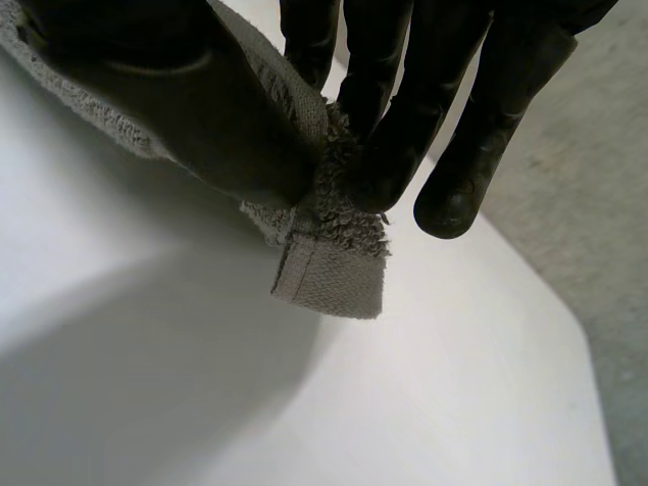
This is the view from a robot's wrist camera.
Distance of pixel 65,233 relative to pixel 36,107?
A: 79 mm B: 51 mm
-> A
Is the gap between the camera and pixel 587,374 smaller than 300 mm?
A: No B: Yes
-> A
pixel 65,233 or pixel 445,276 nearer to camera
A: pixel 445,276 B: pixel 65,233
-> B
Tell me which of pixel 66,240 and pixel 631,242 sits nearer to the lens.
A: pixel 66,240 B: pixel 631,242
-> A
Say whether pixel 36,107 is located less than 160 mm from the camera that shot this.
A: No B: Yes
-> A
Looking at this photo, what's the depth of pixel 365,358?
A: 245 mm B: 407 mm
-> A
